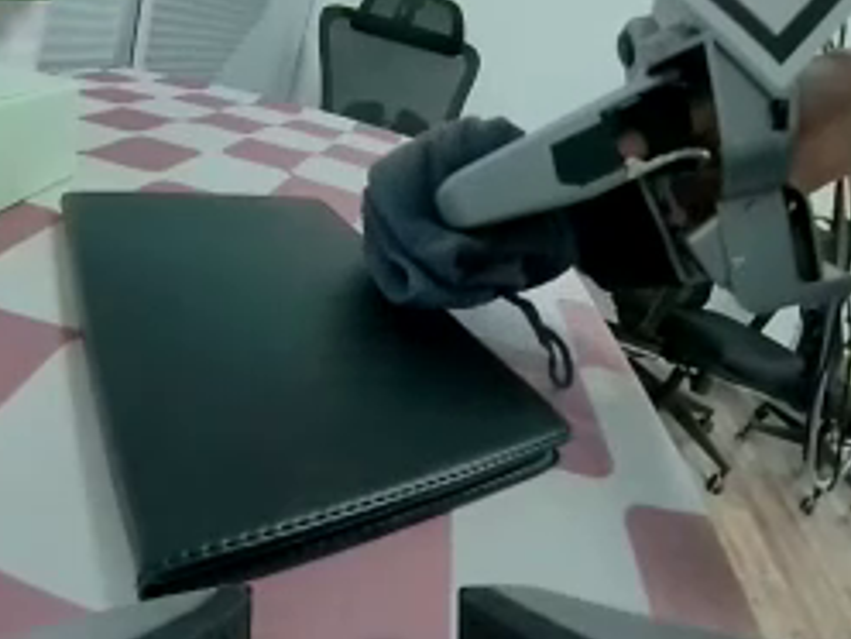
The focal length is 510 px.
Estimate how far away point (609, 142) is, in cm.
17.6
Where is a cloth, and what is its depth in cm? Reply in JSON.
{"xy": [423, 262], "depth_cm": 21.0}
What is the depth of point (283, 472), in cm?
13.4
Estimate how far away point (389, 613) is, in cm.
12.0
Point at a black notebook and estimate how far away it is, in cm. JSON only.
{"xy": [286, 413], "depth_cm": 15.3}
